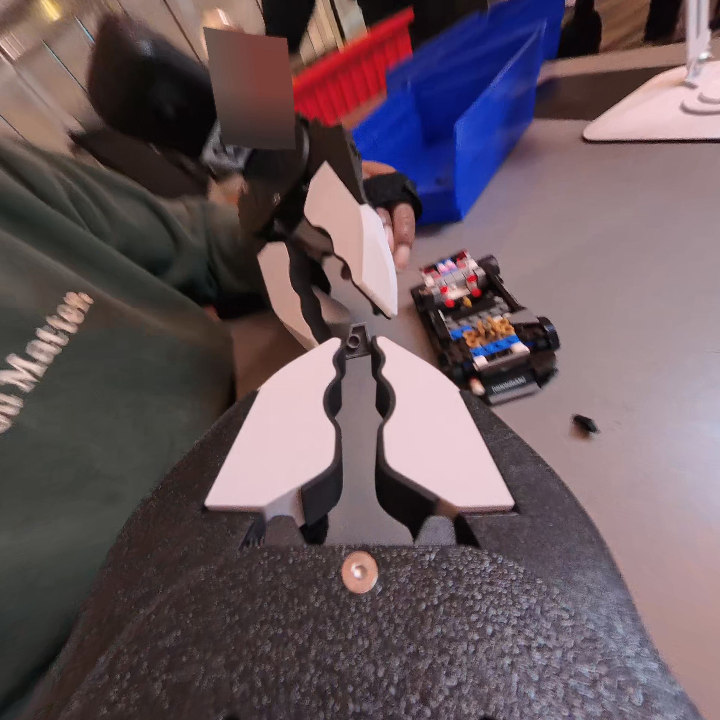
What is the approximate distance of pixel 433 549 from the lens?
52mm

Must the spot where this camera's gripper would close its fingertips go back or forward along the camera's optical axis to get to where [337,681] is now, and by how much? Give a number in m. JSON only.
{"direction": "back", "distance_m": 0.105}

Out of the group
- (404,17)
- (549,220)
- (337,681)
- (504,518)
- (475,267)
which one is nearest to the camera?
(337,681)

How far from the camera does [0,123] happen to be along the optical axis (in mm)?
4218

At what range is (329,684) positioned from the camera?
0.039 m

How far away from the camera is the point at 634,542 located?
14.1cm

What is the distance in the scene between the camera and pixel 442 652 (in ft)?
0.136

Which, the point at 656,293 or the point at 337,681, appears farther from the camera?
the point at 656,293

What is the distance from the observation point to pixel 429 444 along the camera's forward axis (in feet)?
0.253

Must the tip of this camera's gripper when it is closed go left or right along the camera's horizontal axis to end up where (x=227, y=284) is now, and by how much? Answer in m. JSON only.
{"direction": "left", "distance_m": 0.186}

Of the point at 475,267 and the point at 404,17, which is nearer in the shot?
the point at 475,267

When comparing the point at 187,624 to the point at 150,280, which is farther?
the point at 150,280

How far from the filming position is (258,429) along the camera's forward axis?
81mm

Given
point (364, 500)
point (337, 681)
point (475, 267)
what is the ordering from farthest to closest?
point (475, 267)
point (364, 500)
point (337, 681)

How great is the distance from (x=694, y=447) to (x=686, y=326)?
0.084m

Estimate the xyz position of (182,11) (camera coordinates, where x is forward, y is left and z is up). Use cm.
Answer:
(419.7, 246.7, 484.8)

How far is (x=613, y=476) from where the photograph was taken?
15.9 cm

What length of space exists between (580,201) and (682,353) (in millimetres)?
202

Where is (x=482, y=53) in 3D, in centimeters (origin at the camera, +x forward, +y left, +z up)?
(44.4, -18.0, 45.0)

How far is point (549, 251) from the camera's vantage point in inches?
11.04

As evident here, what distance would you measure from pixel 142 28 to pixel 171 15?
6.714 meters

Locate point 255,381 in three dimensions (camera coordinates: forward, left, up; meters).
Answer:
(0.341, 0.118, -0.024)

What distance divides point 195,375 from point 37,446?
5.09 inches

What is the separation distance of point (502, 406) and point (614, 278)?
141 mm

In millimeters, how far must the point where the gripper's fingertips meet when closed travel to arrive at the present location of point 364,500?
121

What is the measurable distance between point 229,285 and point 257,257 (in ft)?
0.824

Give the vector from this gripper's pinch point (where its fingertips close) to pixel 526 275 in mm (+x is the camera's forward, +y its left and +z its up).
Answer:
(129, -151, 68)
